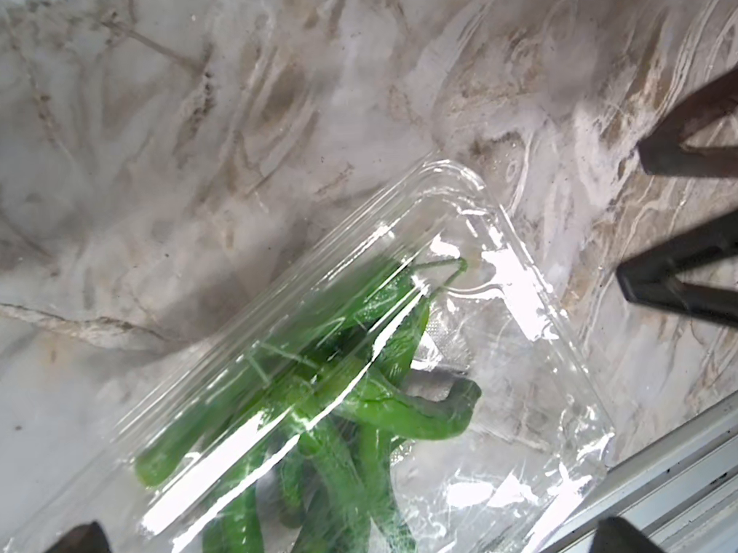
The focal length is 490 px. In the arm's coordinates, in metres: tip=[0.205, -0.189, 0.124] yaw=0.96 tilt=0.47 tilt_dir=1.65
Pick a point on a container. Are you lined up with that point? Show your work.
Container: at (489, 485)
Where the gripper would land: (253, 353)
Gap right in the image ≈ 0.119 m
Gap up in the image ≈ -0.085 m
Image right, in the arm's axes = (cos(yaw), sin(yaw)) = (cos(0.96), sin(0.96)) = (0.574, 0.819)
Image up, in the arm's axes = (-sin(yaw), cos(yaw)) = (-0.819, 0.574)
Move = gap right × image right + gap up × image up = 0.119 × (0.574, 0.819) + (-0.085) × (-0.819, 0.574) = (0.138, 0.049) m
Target = tip + move = (0.205, -0.189) + (0.138, 0.049) = (0.343, -0.140) m
Length of the move = √(0.138² + 0.049²) = 0.146 m
Lined up (within 0.02 m)? 0.146 ≥ 0.02, so no
